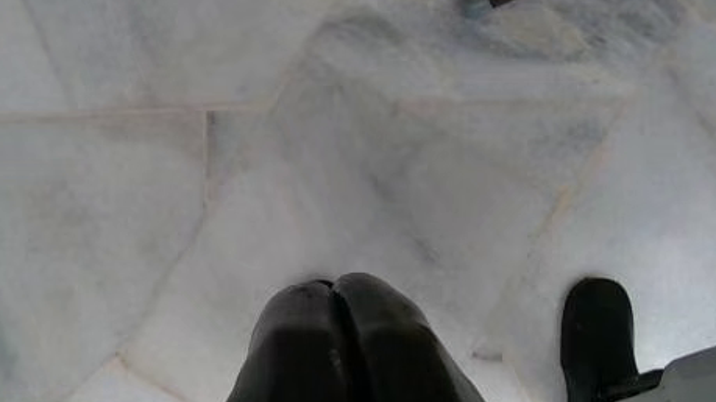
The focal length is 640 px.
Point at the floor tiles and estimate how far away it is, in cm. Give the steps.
Pixel: (61, 197)
Endpoints: (49, 121), (59, 401)
Size in pixels = sqrt((59 - 49)^2 + (401 - 121)^2) = 280 px
True size ≈ 30.4 cm
Distance = focal length * true size / size in pixels = 640 * 30.4 / 280 = 69.5 cm
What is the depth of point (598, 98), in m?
0.678
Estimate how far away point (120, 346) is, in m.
0.687
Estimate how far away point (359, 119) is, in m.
0.684
